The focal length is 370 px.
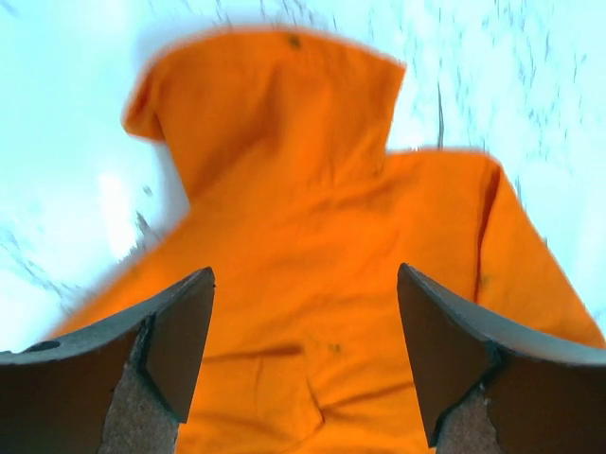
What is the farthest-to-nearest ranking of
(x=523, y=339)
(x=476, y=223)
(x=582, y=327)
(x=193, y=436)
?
(x=582, y=327) → (x=476, y=223) → (x=193, y=436) → (x=523, y=339)

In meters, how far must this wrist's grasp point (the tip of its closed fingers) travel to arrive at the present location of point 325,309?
0.114

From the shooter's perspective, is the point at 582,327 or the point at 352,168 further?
the point at 582,327

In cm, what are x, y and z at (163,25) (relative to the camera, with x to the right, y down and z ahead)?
(-7.1, -10.0, 18.1)

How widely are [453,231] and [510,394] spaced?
0.219 m

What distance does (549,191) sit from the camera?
0.960ft

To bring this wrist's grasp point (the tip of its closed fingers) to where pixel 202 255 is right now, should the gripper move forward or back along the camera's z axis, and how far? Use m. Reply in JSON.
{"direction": "forward", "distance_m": 0.057}

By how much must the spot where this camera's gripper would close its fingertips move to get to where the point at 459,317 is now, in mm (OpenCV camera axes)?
(39, 3, -57)

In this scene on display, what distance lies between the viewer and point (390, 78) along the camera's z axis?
0.691ft

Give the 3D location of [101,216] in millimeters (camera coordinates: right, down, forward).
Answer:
(-111, -7, 198)

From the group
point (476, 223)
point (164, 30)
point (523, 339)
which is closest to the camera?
point (523, 339)

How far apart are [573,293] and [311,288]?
0.256 m

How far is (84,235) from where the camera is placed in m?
0.198

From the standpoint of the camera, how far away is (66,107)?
17.8 cm

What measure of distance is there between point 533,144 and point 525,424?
266 mm

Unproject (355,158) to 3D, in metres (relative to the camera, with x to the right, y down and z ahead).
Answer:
(0.029, -0.043, 0.225)

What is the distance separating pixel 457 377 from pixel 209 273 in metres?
0.093

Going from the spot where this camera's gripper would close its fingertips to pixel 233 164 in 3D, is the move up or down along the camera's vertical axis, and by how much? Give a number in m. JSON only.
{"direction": "up", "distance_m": 0.053}

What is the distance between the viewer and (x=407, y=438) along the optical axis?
0.322 meters

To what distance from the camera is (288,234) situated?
22.8 cm

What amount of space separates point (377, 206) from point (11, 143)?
0.659 feet

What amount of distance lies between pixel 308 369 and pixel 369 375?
2.17 inches

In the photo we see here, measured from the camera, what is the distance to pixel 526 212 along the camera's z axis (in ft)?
0.956

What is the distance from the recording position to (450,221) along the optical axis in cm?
26.7

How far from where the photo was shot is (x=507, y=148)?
0.267 meters

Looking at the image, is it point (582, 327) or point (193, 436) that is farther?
point (582, 327)
